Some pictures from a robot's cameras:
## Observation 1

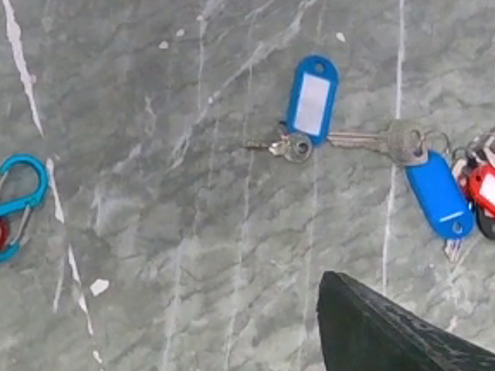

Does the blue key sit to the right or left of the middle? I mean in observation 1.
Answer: right
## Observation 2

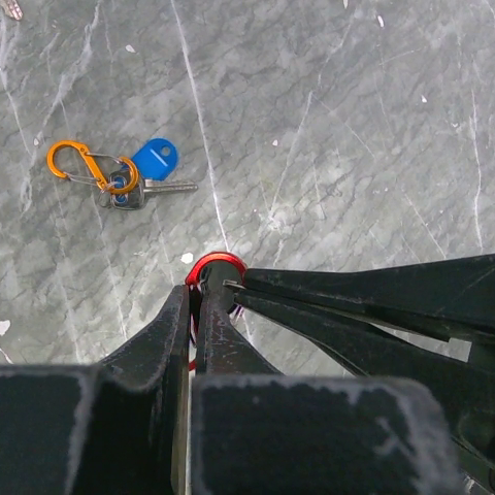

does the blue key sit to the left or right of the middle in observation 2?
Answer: left
